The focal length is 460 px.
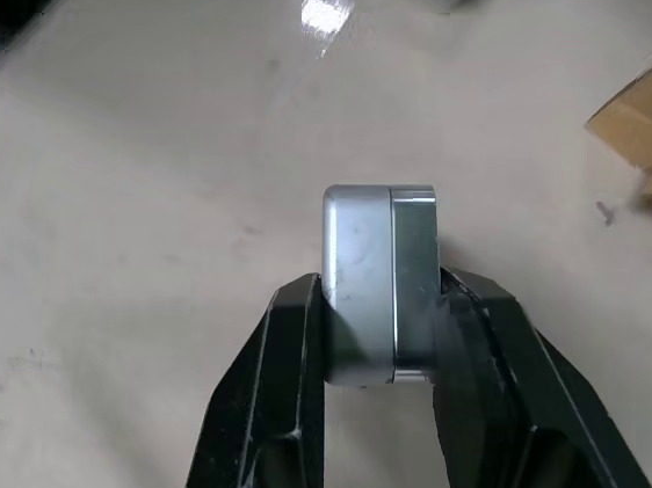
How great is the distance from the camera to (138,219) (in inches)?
5.30

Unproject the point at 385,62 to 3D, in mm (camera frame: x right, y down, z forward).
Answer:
(20, -62, 158)

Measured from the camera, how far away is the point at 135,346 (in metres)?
0.12

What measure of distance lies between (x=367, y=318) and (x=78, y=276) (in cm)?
8.9

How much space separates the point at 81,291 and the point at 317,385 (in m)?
0.09

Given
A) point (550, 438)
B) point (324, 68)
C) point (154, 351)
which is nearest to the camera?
point (550, 438)

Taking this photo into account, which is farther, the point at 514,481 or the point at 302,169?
the point at 302,169

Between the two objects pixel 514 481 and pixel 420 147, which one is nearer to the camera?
pixel 514 481

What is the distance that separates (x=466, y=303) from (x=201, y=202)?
9.0 centimetres

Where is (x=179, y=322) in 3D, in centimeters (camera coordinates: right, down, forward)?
(-4.0, 2.2, 12.7)

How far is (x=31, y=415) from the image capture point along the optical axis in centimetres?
11.8

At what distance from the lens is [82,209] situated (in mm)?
134

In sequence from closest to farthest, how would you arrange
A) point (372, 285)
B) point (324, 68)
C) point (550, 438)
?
1. point (550, 438)
2. point (372, 285)
3. point (324, 68)

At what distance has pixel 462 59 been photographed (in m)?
0.16

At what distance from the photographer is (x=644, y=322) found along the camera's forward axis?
0.14m

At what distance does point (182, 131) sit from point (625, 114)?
0.443ft

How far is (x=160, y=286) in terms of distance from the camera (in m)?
0.13

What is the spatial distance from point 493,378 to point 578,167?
0.12 metres

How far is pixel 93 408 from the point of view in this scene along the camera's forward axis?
0.392 ft

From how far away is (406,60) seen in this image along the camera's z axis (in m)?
0.16

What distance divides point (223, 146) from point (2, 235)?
6.7 centimetres

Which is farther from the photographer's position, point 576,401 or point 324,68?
point 324,68

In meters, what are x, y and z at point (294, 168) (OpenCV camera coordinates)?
(-0.010, -0.023, 0.143)
